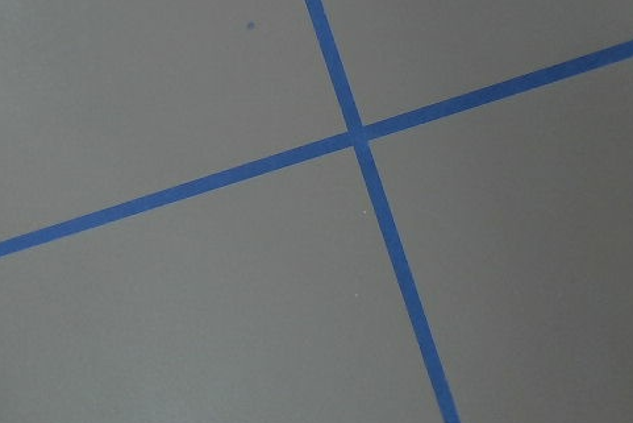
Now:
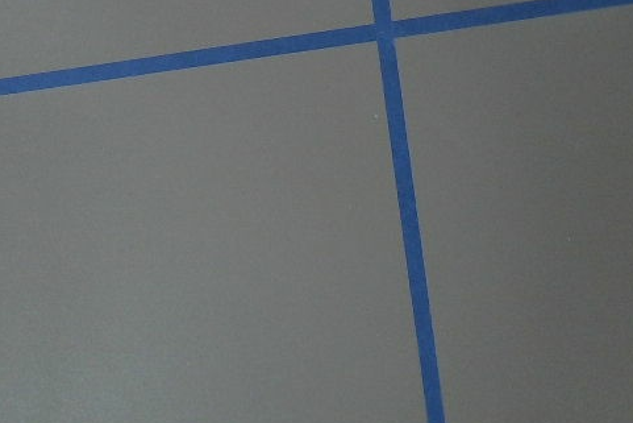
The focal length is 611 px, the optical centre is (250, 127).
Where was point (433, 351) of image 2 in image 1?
[455, 414]
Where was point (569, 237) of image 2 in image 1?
[559, 293]
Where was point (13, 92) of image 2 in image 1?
[45, 243]
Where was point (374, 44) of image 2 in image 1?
[351, 149]
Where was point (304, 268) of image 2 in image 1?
[326, 357]
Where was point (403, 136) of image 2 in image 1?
[392, 226]
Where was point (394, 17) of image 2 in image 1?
[364, 123]
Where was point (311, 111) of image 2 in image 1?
[306, 217]
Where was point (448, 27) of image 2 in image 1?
[413, 123]
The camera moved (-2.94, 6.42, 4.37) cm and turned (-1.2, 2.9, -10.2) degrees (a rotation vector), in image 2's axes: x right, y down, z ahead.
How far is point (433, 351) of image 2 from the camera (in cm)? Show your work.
Match in image 1: (455, 414)
Lens distortion: small
Corrected for the turn = (455, 414) rotated by (1.2, -2.9, 10.2) degrees = (368, 423)
Disparity in y = 423 - 351 = 72 px
Pixels from centre = 423 - 127 = 296 px
Depth = (focal length × move down - pixels from centre × move ahead) / disparity = (611 × 6.42 - 296 × 4.37) / 72 = (3922.62 - 1293.52) / 72 = 2629.1 / 72 = 36.5 cm
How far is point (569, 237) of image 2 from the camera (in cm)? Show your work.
Match in image 1: (559, 293)
Lens distortion: small
Corrected for the turn = (559, 293) rotated by (1.2, -2.9, 10.2) degrees = (488, 324)
Disparity in y = 324 - 237 = 87 px
Pixels from centre = 324 - 127 = 197 px
Depth = (focal length × move down - pixels from centre × move ahead) / disparity = (611 × 6.42 - 197 × 4.37) / 87 = (3922.62 - 860.89) / 87 = 3061.73 / 87 = 35.2 cm
